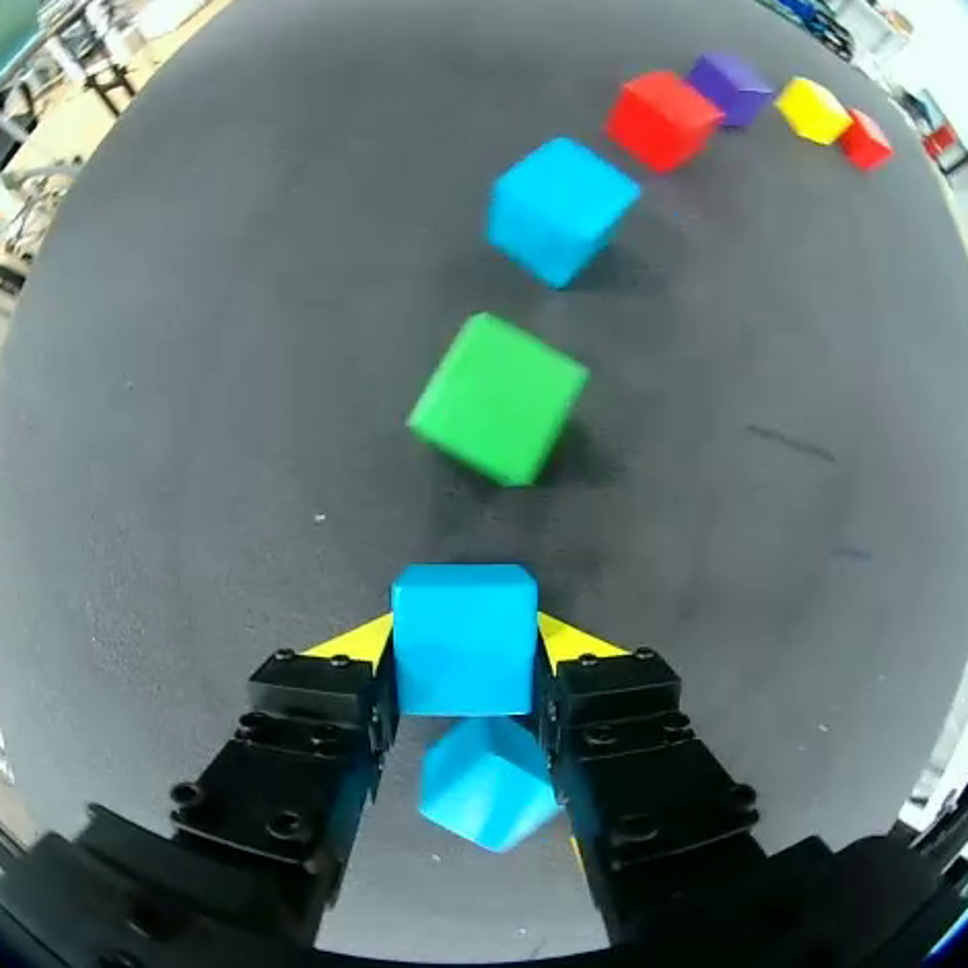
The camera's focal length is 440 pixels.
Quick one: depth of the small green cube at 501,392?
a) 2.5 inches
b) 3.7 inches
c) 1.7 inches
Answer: b) 3.7 inches
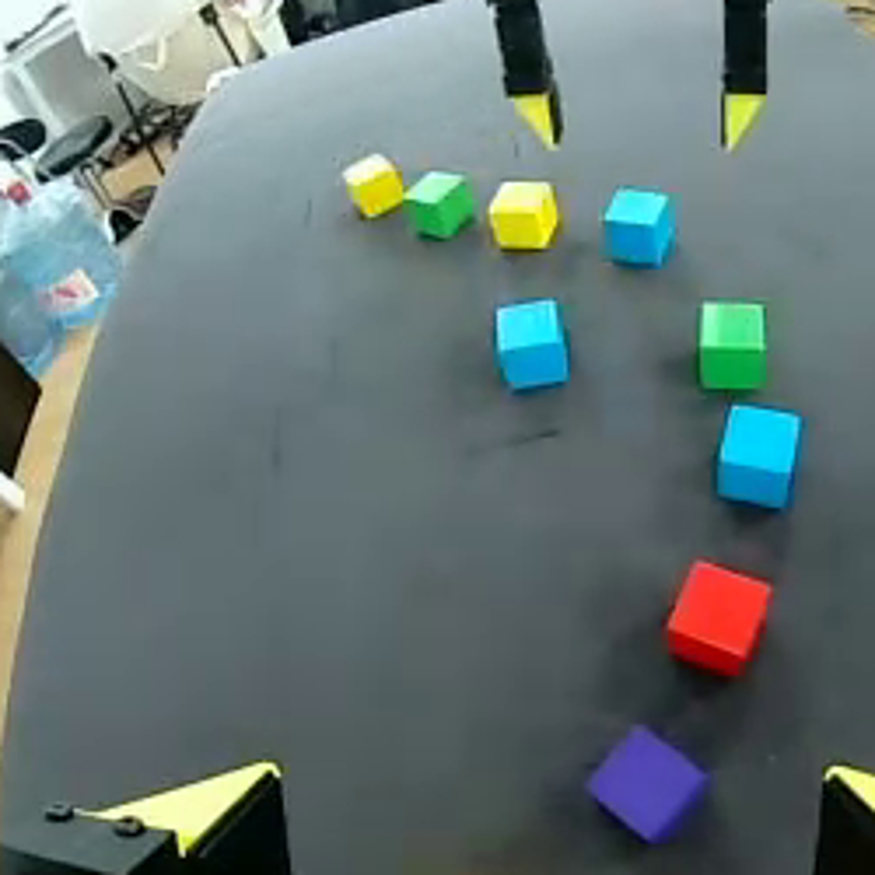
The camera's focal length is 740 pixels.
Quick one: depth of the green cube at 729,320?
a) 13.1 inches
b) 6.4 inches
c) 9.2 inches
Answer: a) 13.1 inches
